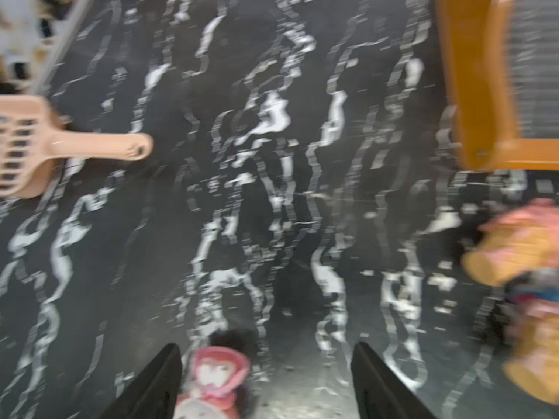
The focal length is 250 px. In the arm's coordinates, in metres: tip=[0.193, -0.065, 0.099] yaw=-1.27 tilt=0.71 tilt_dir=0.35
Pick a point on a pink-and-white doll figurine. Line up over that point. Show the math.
Pink-and-white doll figurine: at (215, 383)
Spot straight below the gripper: (273, 319)
Error right in the image ≈ -0.034 m
Error up in the image ≈ -0.029 m
Image right, in the arm's axes = (cos(yaw), sin(yaw)) = (cos(-1.27), sin(-1.27)) = (0.296, -0.955)
Image up, in the arm's axes = (-sin(yaw), cos(yaw)) = (0.955, 0.296)
Move = error right * image right + error up * image up = -0.034 * (0.296, -0.955) + (-0.029) * (0.955, 0.296) = (-0.038, 0.024) m
Target = tip + move = (0.193, -0.065) + (-0.038, 0.024) = (0.155, -0.041) m
Distance to move = sqrt((-0.038)^2 + 0.024^2) = 0.045 m
Lined up to begin with (within 0.02 m)? 0.045 >= 0.02, so no
